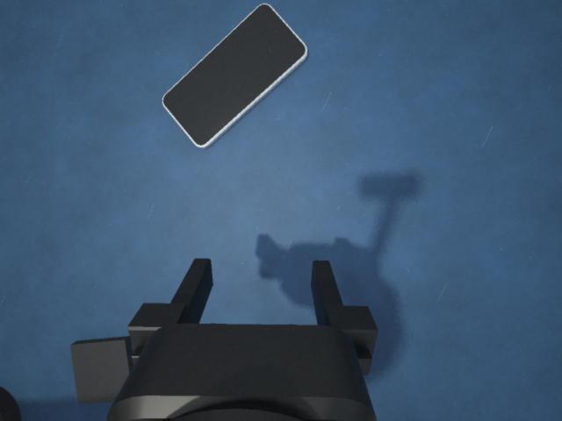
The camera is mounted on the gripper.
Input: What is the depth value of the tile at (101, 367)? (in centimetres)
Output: It's 30.3 centimetres away.
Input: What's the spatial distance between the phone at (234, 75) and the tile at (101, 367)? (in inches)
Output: Somewhere around 14.4 inches.
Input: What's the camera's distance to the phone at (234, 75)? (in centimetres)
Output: The phone at (234, 75) sits about 28.2 centimetres away.
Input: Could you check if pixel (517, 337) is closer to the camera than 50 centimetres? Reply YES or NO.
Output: YES
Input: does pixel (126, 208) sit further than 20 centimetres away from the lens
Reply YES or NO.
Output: YES
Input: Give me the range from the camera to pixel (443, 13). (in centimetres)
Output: Approximately 26.5 centimetres.
